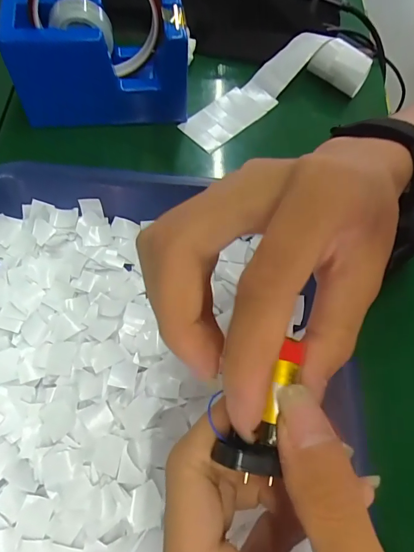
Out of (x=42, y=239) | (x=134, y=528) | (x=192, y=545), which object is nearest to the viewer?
(x=192, y=545)

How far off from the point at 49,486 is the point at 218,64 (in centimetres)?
36.8

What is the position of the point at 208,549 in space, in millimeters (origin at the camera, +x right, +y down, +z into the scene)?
(0, 76, 103)

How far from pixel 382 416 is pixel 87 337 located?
199 millimetres

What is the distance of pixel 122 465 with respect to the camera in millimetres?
192

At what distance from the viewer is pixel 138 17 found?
34.0 centimetres

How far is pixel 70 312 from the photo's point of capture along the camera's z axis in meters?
0.231

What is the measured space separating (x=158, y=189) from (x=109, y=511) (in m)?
0.192

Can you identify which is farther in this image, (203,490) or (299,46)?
(299,46)

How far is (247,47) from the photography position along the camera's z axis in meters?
0.362

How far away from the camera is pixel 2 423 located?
20.2cm

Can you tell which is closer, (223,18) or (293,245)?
(293,245)

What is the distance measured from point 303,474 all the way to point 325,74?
0.346 m

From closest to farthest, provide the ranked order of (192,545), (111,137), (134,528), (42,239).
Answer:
(192,545) → (134,528) → (42,239) → (111,137)

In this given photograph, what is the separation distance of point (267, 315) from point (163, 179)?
0.174m

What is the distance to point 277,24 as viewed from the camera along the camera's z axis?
1.122ft

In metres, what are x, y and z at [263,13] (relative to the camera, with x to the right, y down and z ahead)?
(0.051, -0.236, 0.334)

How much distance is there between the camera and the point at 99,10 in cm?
26.0

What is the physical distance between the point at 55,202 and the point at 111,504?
19.2 cm

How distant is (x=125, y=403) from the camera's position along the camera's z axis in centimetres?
20.9

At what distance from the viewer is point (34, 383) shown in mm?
211

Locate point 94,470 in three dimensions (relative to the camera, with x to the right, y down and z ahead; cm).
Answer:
(-6.0, 10.3, 19.7)

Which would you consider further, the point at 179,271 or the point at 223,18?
the point at 223,18
